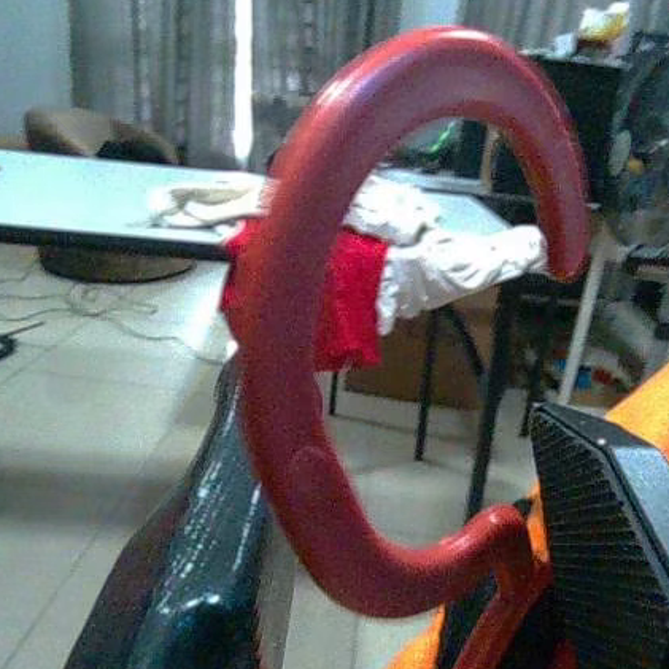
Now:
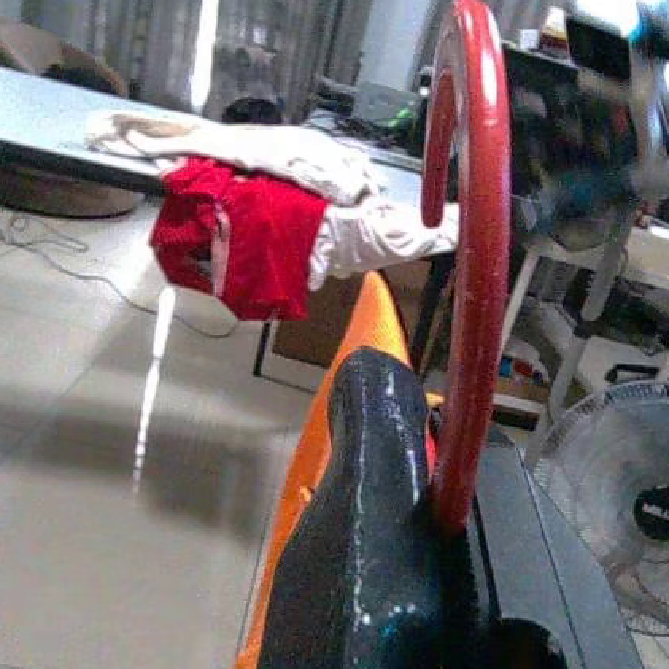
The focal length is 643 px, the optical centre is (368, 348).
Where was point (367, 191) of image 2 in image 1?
[425, 226]
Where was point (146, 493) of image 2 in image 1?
hidden
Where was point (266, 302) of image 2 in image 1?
[339, 352]
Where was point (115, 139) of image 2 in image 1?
[175, 212]
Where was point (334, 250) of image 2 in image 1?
[400, 291]
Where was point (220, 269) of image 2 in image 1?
hidden
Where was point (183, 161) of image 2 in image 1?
[242, 224]
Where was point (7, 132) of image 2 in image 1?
[76, 221]
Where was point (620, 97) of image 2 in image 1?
moved
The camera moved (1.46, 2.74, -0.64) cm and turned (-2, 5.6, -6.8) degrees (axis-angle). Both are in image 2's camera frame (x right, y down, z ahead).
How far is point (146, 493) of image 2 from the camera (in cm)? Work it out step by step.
In image 1: hidden, so can't triangulate
Depth: about 125.0 cm
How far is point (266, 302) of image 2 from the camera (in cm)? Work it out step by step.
In image 1: (339, 352)
Lens distortion: small
With the camera's turn undone = (339, 352) rotated by (2, -5.6, 6.8) degrees = (277, 322)
Shift in y = 322 - 302 = 20 px
Pixels from centre = 322 - 348 = -26 px
Depth = (focal length * move down - pixels from centre * move ahead) / shift = (643 * 2.74 - (-26) * (-0.64)) / 20 = (1761.82 - 16.64) / 20 = 1745.18 / 20 = 87.3 cm
